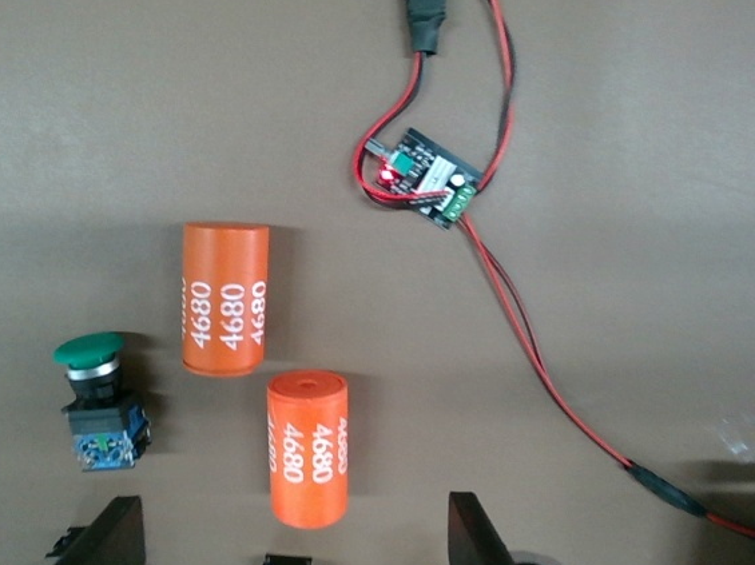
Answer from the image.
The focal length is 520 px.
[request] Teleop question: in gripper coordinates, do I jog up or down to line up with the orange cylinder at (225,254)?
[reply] up
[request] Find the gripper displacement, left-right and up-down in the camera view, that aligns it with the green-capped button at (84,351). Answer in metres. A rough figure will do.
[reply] left 0.13m, up 0.03m
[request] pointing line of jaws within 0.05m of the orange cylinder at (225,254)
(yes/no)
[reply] no
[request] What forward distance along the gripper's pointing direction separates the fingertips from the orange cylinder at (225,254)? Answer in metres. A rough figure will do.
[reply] approx. 0.11m
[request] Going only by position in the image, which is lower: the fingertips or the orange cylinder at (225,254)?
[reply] the fingertips
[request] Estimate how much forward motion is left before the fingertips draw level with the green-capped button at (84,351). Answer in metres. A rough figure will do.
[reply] approx. 0.13m
